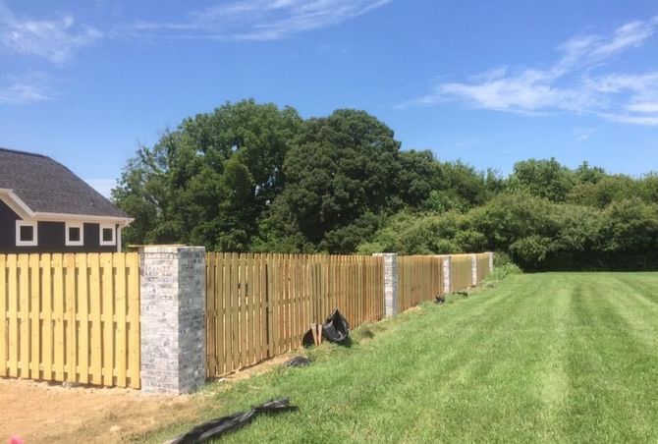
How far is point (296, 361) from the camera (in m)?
8.336
